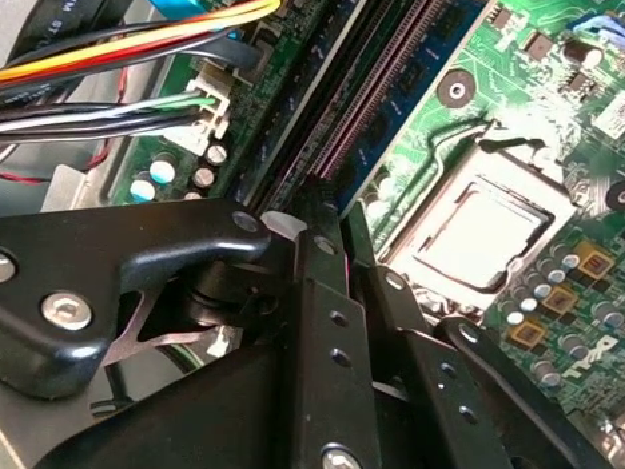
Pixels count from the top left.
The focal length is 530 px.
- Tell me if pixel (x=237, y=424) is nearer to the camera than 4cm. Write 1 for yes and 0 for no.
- 0
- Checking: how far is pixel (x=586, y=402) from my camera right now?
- 24.1cm
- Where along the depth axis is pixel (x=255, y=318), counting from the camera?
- 11.1cm
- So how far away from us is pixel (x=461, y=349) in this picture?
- 11.7cm
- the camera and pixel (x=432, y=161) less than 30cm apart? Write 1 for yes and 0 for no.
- 1
